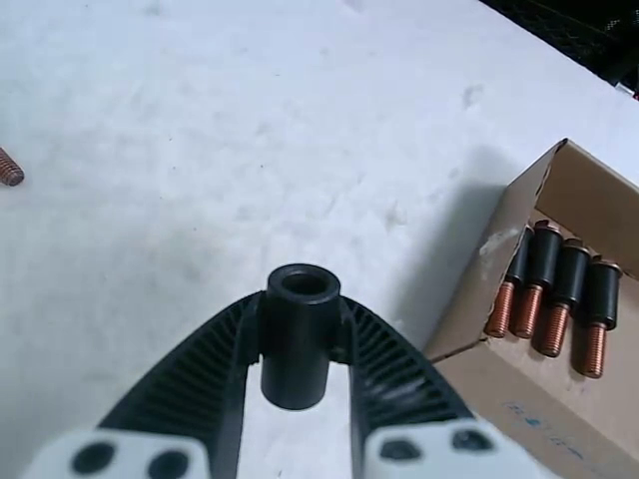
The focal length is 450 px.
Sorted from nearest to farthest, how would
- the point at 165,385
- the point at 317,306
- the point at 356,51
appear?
the point at 165,385 < the point at 317,306 < the point at 356,51

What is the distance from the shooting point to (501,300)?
0.24m

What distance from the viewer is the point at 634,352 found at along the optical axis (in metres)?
0.26

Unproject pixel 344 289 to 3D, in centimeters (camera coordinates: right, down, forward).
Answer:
(1.6, 2.8, 22.8)

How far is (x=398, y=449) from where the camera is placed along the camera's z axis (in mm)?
77

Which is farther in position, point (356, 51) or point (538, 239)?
point (356, 51)

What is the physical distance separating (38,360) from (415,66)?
0.941 ft

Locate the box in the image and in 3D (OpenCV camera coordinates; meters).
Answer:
[519, 214], at (0.104, -0.010, 0.231)

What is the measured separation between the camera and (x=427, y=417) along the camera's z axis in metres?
0.09

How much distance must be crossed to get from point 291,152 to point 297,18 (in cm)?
11.6

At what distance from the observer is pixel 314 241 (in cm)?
23.6

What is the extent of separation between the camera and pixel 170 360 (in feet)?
0.33

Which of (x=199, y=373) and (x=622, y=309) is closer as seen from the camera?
(x=199, y=373)

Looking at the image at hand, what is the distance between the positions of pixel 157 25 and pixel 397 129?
0.530 ft

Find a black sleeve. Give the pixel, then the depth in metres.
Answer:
[298, 344], 0.121 metres

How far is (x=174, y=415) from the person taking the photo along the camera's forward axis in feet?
0.28

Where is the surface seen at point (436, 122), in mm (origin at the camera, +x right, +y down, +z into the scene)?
(82, -74, 303)

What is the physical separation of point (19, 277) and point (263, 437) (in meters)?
0.12

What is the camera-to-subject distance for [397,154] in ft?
0.92
